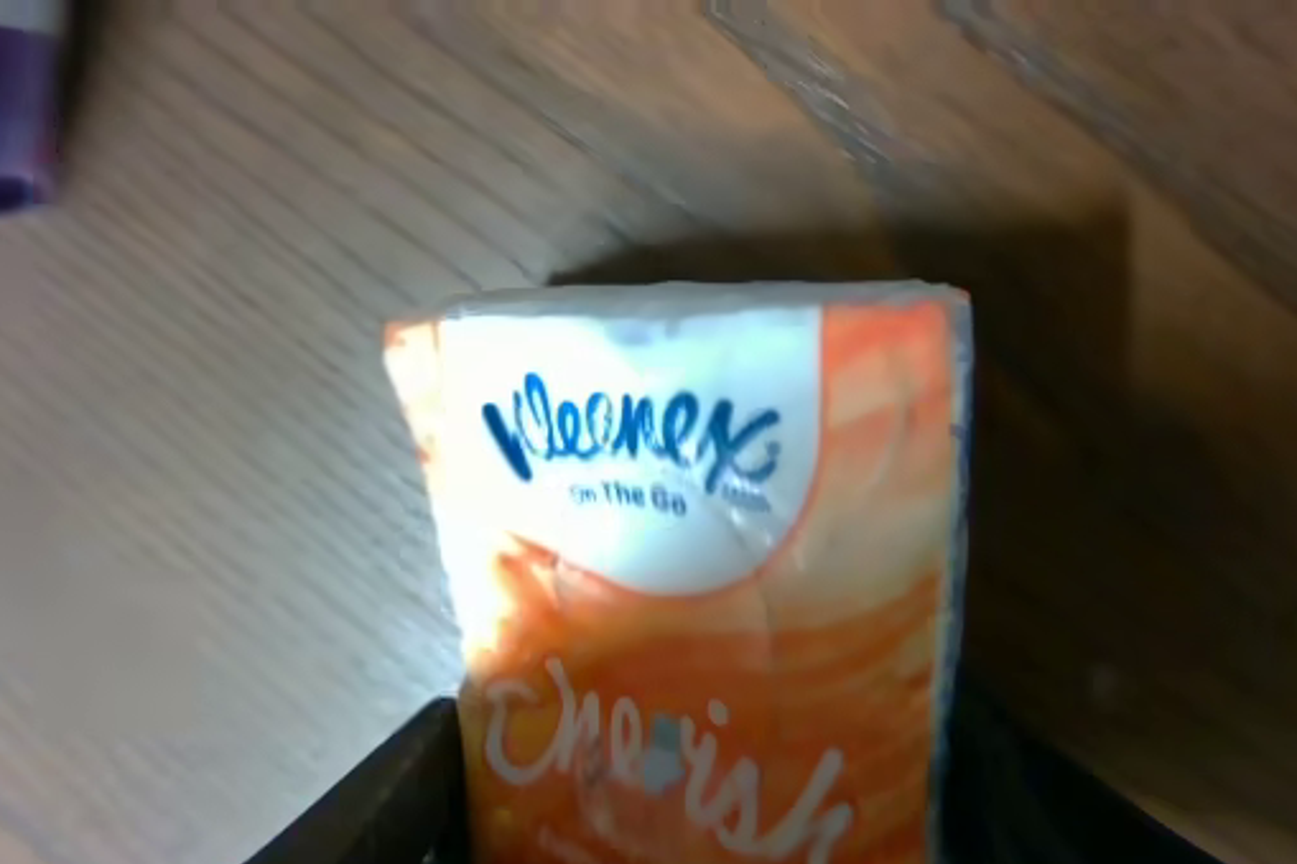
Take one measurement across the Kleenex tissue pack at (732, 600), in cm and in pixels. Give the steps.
Physical size ≈ 4.5 cm
Opposite edges: (454, 600), (959, 600)
Size in pixels = 959 − 454 = 505 px
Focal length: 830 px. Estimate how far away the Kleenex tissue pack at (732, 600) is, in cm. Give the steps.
Distance from the camera = focal length × physical size / size in pixels = 830 × 4.5 / 505 = 7.4 cm
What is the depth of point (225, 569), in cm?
13.0
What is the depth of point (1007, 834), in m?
0.070
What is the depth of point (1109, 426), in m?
0.084
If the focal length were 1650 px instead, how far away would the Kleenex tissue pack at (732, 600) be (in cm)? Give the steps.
Distance from the camera = focal length × physical size / size in pixels = 1650 × 4.5 / 505 = 14.7 cm
